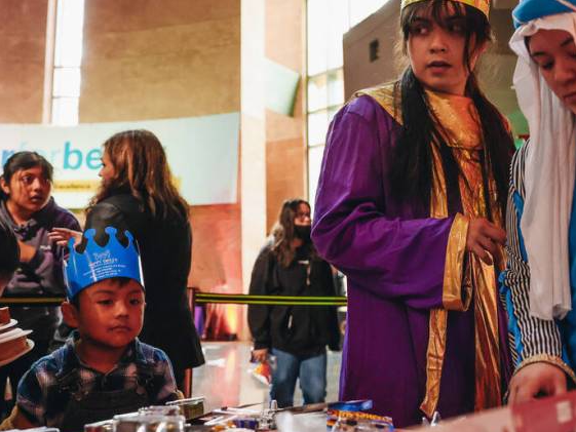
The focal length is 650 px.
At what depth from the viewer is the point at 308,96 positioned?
17802 millimetres

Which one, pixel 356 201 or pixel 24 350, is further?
pixel 24 350

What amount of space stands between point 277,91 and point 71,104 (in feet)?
16.7

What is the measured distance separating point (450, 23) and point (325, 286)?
142 inches

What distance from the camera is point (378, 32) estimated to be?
9.90 m

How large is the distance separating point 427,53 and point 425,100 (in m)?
0.13

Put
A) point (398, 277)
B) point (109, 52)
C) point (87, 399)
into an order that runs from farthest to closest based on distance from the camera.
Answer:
1. point (109, 52)
2. point (87, 399)
3. point (398, 277)

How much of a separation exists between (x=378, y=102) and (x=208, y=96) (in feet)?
42.3

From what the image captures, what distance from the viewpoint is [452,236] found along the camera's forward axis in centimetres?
147

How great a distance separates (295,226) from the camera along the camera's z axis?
5184 millimetres

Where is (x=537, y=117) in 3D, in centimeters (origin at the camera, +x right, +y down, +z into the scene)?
(54, -21, 135)

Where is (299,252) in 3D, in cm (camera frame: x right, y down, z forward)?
(10, 30, 526)

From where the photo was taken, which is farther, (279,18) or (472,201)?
(279,18)

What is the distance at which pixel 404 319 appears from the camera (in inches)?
63.8

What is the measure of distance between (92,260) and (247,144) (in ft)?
40.0

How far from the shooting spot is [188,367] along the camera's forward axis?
124 inches

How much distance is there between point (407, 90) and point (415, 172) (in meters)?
0.28

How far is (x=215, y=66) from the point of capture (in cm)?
1436

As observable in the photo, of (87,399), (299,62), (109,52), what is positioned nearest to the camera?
(87,399)

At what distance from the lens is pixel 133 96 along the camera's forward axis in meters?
14.8

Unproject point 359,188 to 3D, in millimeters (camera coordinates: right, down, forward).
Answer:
(185, -71, 1653)

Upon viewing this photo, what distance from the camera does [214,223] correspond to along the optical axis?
13.2 metres

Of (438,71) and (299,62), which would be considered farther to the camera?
(299,62)
